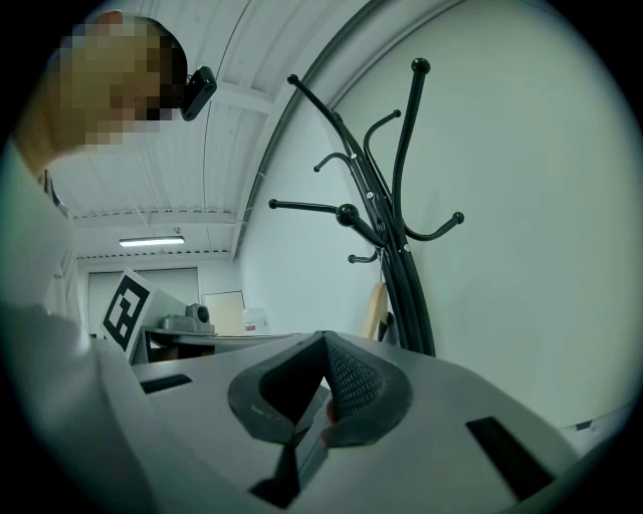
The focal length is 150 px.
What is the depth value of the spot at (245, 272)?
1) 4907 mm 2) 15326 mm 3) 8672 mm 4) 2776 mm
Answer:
4
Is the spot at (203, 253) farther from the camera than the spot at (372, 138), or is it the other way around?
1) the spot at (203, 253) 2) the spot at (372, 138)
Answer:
1
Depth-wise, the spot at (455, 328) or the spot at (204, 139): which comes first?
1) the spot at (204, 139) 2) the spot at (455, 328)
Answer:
2
